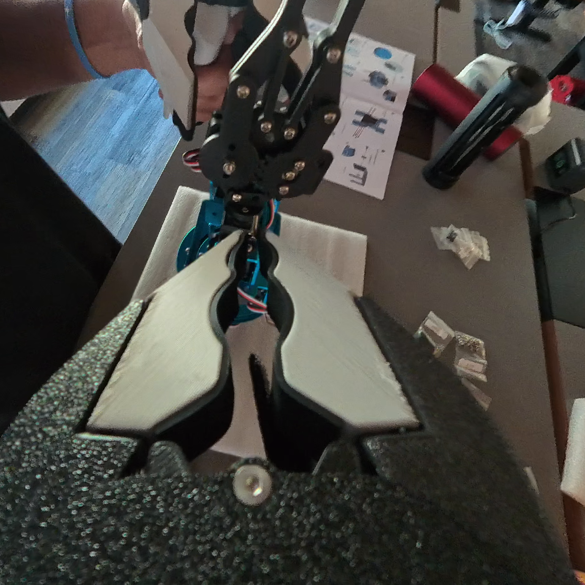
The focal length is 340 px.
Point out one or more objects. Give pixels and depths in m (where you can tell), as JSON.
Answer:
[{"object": "red cylinder", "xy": [452, 103], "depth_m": 0.614}, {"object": "open manual", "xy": [373, 107], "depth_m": 0.614}, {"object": "white foam sheet", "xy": [325, 257]}, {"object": "black cylinder", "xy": [483, 129], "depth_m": 0.481}]

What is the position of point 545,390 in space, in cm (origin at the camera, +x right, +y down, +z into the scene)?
(31.7, 12.1, 48.5)

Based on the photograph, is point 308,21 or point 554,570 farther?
point 308,21

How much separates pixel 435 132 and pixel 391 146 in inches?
4.30

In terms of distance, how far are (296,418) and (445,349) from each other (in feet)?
1.460

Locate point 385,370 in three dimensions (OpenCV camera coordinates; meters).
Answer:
(0.019, 0.016, 0.078)

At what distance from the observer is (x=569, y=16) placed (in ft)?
11.199

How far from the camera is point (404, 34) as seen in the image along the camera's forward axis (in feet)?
3.669

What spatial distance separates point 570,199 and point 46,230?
80.0 centimetres

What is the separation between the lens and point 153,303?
0.090m

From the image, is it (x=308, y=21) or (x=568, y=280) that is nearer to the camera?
(x=568, y=280)

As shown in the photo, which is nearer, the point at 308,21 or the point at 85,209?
the point at 85,209

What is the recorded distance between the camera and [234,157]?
13.6cm

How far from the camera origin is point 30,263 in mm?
276

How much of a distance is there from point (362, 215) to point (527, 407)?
1.056 feet

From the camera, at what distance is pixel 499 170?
24.99 inches

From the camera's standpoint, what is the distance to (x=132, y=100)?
71.57 inches

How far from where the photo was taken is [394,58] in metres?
0.692
